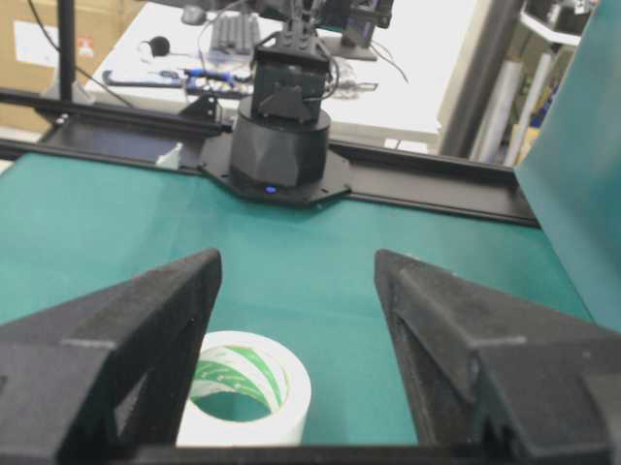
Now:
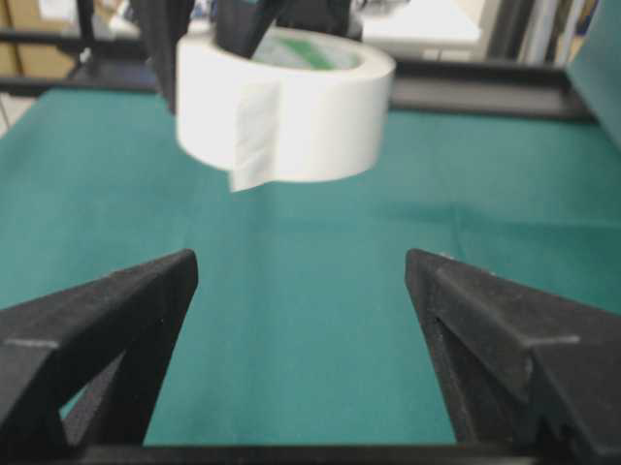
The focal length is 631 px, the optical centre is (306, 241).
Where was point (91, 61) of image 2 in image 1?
[68, 126]
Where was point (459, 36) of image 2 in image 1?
[418, 128]
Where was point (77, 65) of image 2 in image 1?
[53, 128]
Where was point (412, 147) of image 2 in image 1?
[369, 239]
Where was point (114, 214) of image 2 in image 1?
[81, 287]
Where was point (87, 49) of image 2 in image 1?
[65, 115]
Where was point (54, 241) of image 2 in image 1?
[20, 311]
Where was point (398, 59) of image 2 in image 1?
[360, 146]
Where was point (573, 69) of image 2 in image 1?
[519, 172]
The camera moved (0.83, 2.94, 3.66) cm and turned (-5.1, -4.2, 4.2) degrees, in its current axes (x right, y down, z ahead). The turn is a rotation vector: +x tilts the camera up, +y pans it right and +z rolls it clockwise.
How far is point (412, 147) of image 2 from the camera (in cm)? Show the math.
In image 1: (369, 239)
Lens distortion: small
Corrected for the turn = (369, 239) rotated by (5.1, 4.2, -4.2) degrees = (414, 176)
Shift in y = 176 − 147 = 29 px
Pixels from centre = 176 − 241 = -65 px
Depth = (focal length × move down − pixels from centre × move ahead) / shift = (631 × 2.94 − (-65) × 3.66) / 29 = (1855.14 − (-237.9)) / 29 = 2093.04 / 29 = 72.2 cm
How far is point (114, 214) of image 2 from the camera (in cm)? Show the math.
In image 1: (81, 287)
Lens distortion: small
Corrected for the turn = (81, 287) rotated by (5.1, 4.2, -4.2) degrees = (134, 245)
Shift in y = 245 − 214 = 31 px
Pixels from centre = 245 − 241 = 4 px
Depth = (focal length × move down − pixels from centre × move ahead) / shift = (631 × 2.94 − 4 × 3.66) / 31 = (1855.14 − 14.64) / 31 = 1840.5 / 31 = 59.4 cm
